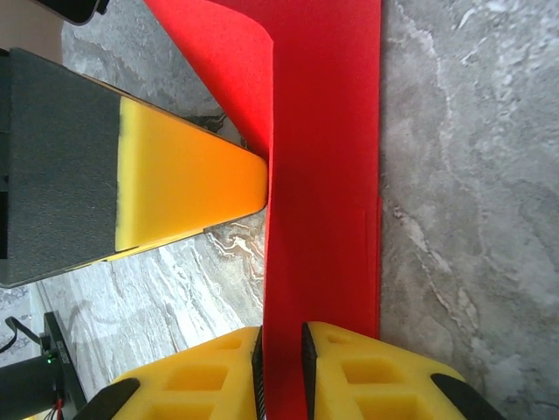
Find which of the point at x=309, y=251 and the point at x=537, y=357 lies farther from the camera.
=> the point at x=309, y=251
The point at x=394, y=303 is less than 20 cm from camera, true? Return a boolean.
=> true
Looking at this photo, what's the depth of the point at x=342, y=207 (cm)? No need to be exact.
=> 8 cm
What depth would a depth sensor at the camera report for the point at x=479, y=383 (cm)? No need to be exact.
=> 7 cm
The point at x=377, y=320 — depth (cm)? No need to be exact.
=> 8 cm
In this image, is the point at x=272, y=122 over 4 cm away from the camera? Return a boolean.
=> true
